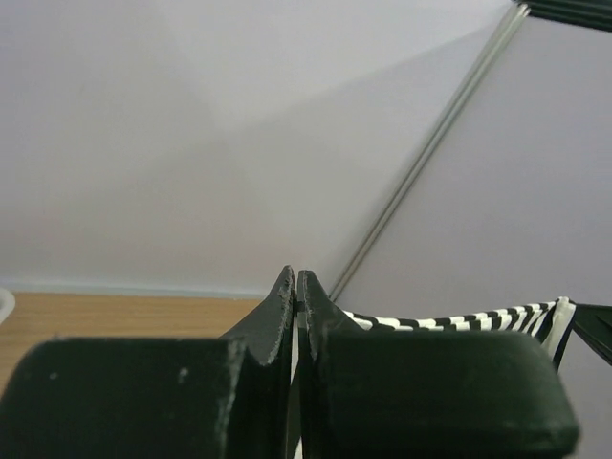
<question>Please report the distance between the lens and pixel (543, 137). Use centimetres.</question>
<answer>80.5 centimetres</answer>
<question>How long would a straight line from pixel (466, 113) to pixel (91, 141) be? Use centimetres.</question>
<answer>85.3 centimetres</answer>
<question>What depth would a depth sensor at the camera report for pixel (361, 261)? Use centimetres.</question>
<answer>115.6 centimetres</answer>
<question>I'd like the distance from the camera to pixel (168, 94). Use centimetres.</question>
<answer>63.7 centimetres</answer>
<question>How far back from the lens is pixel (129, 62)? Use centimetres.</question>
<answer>58.2 centimetres</answer>
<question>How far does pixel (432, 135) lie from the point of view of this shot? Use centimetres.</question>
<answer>100.7 centimetres</answer>
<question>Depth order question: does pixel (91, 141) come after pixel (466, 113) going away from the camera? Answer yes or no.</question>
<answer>no</answer>
